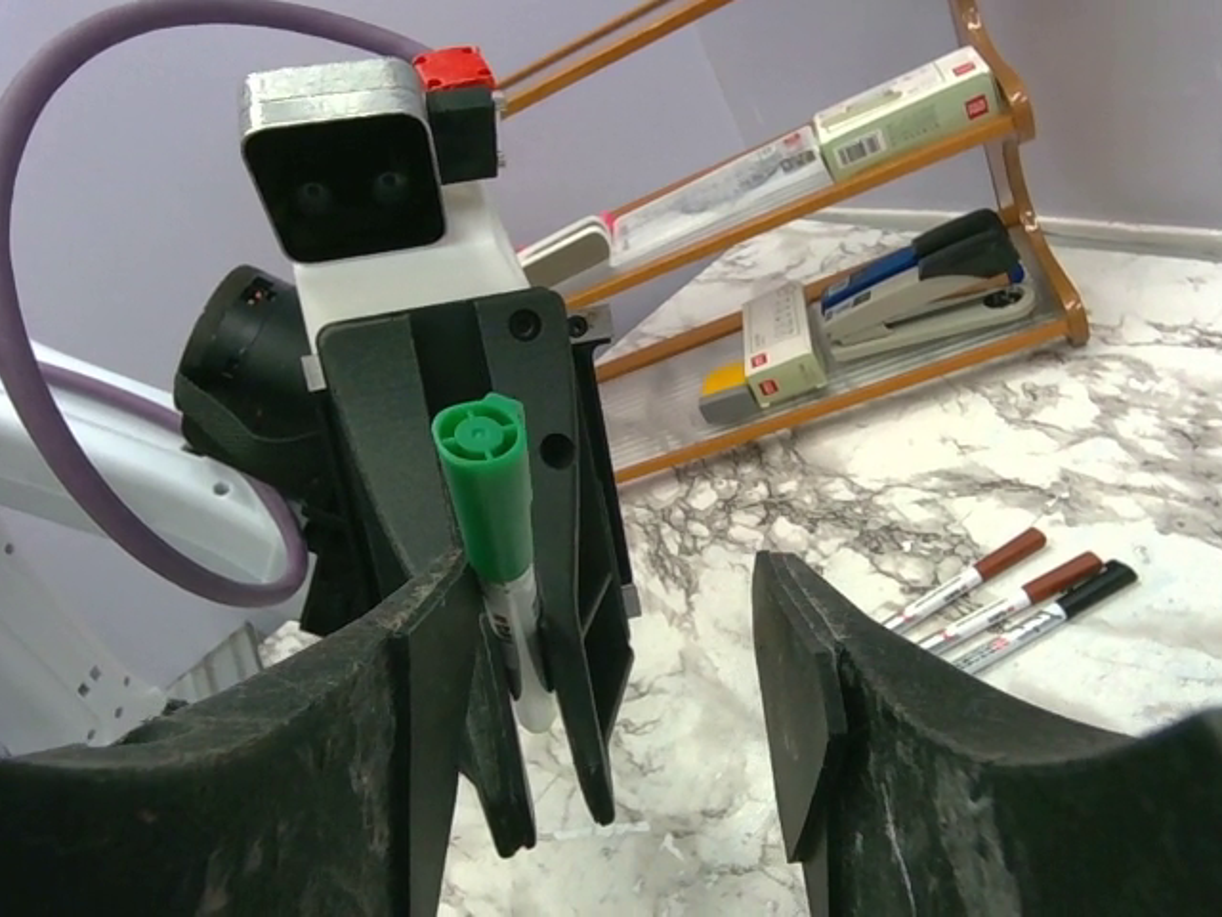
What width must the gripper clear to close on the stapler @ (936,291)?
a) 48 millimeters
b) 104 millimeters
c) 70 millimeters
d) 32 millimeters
c)
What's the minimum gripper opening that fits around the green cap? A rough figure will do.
11 millimeters
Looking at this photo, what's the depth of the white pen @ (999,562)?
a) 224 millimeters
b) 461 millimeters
b)
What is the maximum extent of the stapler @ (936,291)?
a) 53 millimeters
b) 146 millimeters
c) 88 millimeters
b)
